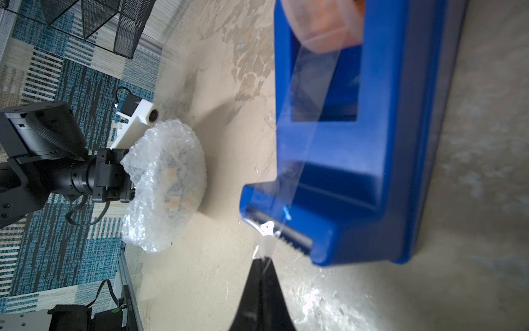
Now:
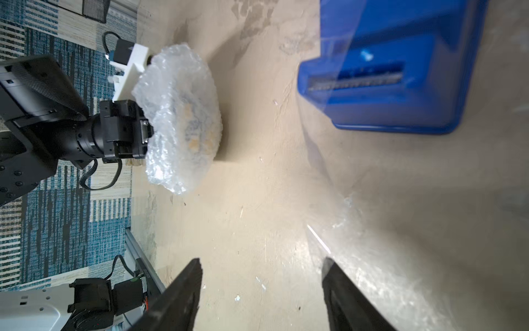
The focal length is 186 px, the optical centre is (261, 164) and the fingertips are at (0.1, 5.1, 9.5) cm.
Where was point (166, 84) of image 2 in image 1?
[154, 154]
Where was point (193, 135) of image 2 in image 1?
[174, 196]
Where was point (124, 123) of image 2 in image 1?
[117, 171]
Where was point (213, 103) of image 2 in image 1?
[199, 166]
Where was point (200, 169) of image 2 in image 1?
[176, 228]
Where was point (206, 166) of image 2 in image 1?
[183, 223]
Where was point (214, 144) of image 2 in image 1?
[196, 201]
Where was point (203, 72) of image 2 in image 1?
[191, 142]
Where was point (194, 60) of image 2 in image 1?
[184, 133]
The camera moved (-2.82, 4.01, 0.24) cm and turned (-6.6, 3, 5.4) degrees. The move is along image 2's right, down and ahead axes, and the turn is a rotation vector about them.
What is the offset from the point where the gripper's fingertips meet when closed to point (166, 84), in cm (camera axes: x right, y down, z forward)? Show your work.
Same point in image 1: (154, 154)
Lens distortion: small, but non-square pixels can throw off triangulation
Depth ≈ 14.6 cm
Right of the camera ≈ -7.5 cm
Down from the camera ≈ -5.9 cm
From the fingertips = (right, down, depth) - fingertips = (-7.5, -5.9, 14.6) - (0.1, 5.1, 9.5) = (-7.6, -11.0, 5.1) cm
Is that point where the fingertips would close? no
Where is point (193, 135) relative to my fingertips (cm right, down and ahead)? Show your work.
Same point in image 1: (174, 196)
Lens distortion: small, but non-square pixels can throw off triangulation
Depth ≈ 16.7 cm
Right of the camera ≈ -6.1 cm
Down from the camera ≈ -2.4 cm
From the fingertips = (right, down, depth) - fingertips = (-6.1, -2.4, 16.7) - (0.1, 5.1, 9.5) = (-6.2, -7.5, 7.2) cm
Is that point where the fingertips would close? no
